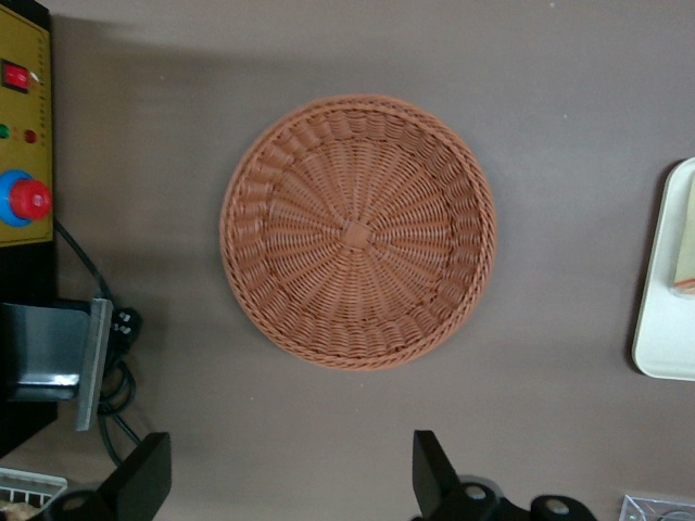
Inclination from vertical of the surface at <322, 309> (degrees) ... 75
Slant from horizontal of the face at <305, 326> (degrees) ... 43
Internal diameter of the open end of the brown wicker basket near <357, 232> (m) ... 0.274
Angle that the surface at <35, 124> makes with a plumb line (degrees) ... 2
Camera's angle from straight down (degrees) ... 7
